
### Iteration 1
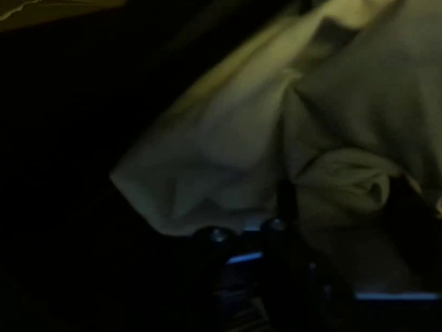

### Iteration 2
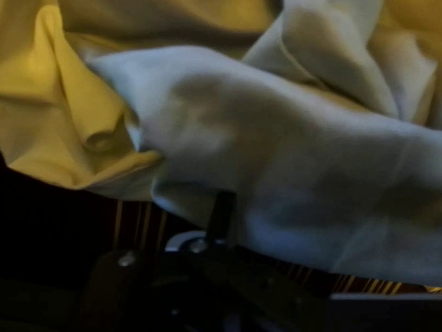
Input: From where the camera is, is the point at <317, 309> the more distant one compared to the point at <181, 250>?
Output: no
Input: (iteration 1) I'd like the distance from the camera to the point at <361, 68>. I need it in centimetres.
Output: around 11.6 cm
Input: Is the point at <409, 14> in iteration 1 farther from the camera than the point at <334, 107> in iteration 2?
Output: no
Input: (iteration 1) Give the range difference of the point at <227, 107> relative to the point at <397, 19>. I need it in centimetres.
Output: around 2.7 cm
